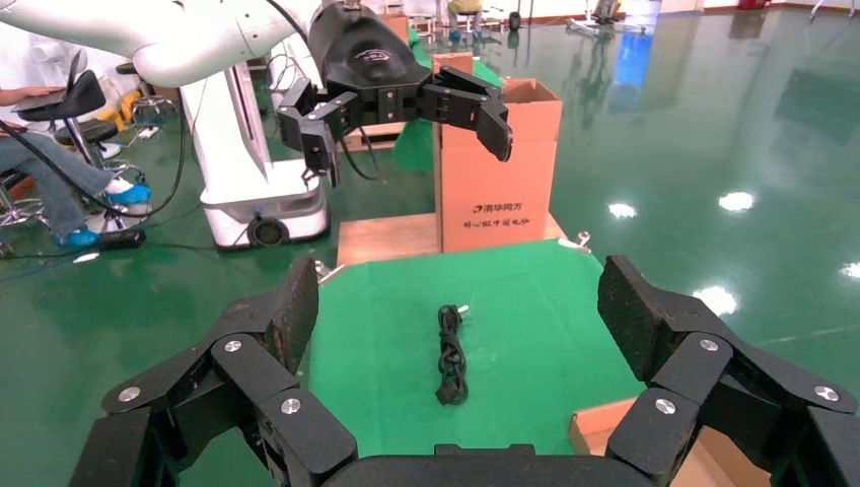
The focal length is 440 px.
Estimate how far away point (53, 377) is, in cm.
163.5
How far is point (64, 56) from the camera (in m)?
3.59
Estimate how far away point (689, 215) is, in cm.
227.9
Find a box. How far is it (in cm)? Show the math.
Location: (491, 192)
Edge pixels: (436, 167), (554, 162)
Size in pixels = sqrt((554 - 436)^2 + (167 - 162)^2) = 118 px
True size: about 42.0 cm
Distance from the camera = focal length * true size / size in pixels = 440 * 42.0 / 118 = 156.6 cm
